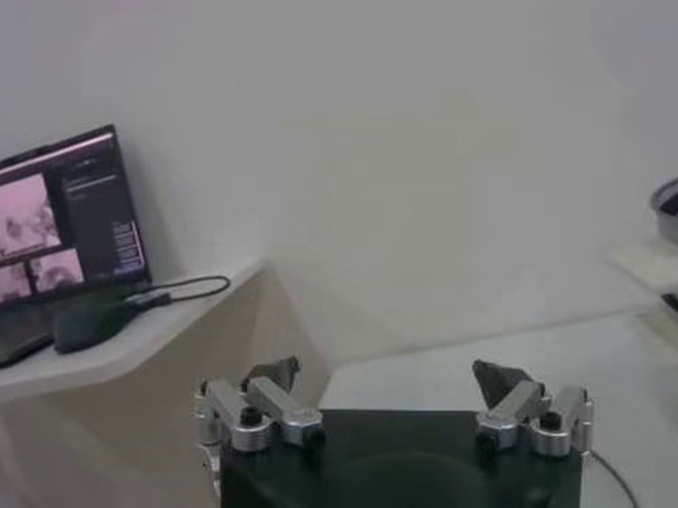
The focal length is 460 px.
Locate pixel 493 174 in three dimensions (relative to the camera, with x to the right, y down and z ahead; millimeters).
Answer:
(218, -111, 625)

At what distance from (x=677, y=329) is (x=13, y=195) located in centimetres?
92.0

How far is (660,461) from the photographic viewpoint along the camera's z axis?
373mm

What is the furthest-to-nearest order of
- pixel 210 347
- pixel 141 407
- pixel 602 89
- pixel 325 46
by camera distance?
pixel 141 407 > pixel 210 347 > pixel 325 46 > pixel 602 89

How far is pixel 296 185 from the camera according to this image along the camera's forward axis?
2.281ft

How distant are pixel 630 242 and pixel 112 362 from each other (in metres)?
0.647

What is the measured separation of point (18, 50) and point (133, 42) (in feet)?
0.663

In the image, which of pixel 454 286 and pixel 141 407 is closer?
pixel 454 286

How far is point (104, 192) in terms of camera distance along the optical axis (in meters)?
0.735

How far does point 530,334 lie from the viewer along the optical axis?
644mm

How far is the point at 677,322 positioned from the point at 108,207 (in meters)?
0.753

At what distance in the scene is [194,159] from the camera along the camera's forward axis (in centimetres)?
72.4

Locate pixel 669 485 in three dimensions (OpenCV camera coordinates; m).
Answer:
(0.271, 0.190, 0.350)

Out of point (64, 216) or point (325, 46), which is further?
point (64, 216)

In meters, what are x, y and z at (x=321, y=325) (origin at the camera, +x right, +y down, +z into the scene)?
(-0.028, 0.115, 0.740)

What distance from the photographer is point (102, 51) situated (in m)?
0.718

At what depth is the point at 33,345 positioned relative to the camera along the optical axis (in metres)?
0.526

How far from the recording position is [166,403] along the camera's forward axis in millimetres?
851

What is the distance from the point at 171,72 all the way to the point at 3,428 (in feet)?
2.639

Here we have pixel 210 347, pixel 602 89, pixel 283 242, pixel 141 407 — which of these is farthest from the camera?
pixel 141 407

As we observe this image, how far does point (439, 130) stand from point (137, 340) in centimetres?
45.9

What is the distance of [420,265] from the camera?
0.678 m

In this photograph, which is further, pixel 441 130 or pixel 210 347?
pixel 210 347
